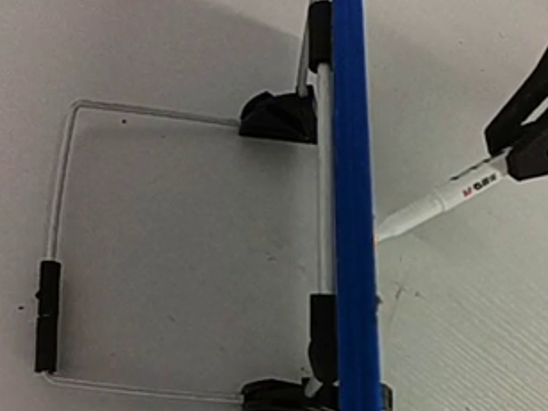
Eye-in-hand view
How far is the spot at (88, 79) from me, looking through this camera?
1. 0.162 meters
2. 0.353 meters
2.
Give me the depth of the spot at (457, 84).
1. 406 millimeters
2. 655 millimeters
1.
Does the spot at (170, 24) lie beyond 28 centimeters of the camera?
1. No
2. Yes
2.
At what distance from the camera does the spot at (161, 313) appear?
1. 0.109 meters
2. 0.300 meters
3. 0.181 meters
2.
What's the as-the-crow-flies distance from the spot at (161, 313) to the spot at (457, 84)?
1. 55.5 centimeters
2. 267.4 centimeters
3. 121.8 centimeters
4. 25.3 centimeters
4.
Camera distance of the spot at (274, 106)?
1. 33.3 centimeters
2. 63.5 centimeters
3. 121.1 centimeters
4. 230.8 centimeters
1.
